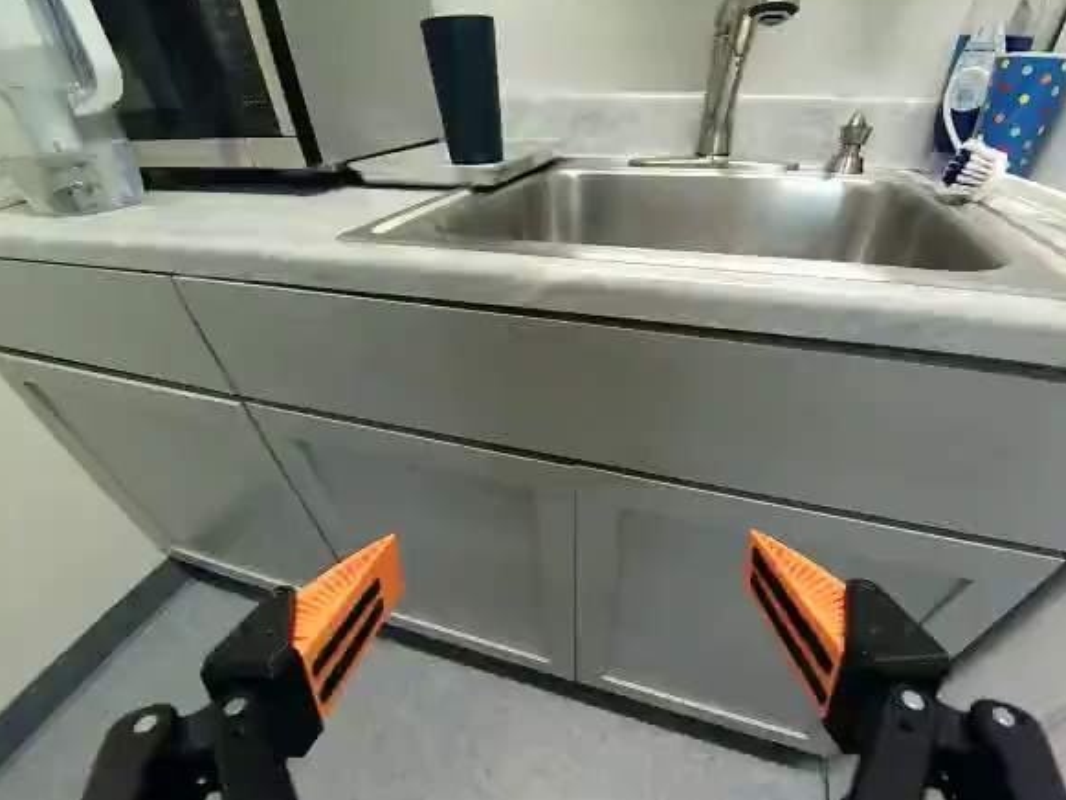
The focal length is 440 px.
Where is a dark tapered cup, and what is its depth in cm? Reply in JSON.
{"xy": [465, 92], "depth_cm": 53.2}
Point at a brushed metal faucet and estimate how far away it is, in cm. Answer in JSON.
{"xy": [723, 74], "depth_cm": 59.2}
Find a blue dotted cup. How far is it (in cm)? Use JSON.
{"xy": [1030, 112], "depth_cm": 49.9}
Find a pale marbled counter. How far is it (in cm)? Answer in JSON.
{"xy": [296, 232], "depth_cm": 43.9}
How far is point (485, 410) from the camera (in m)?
0.458
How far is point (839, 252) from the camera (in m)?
0.658
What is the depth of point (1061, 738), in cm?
36.3
